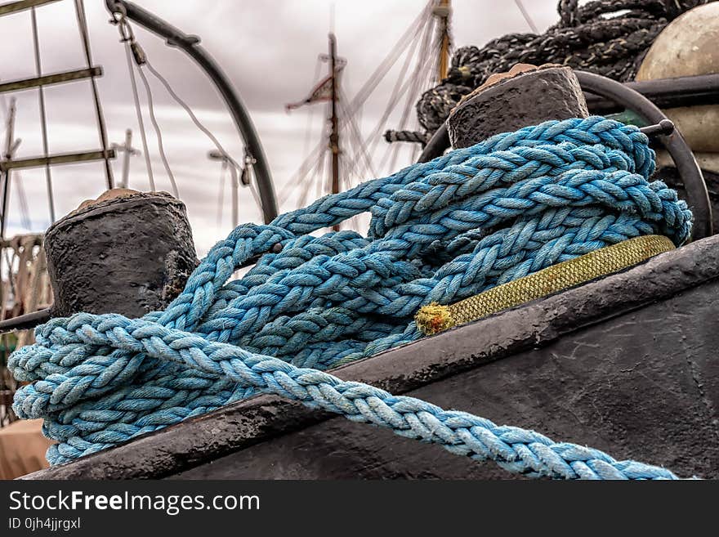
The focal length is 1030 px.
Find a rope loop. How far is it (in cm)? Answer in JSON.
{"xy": [357, 298], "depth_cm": 157.6}
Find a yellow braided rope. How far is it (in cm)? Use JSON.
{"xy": [542, 284], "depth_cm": 151.7}
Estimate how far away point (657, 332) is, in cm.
146.7
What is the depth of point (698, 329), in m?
1.465
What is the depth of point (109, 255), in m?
1.629
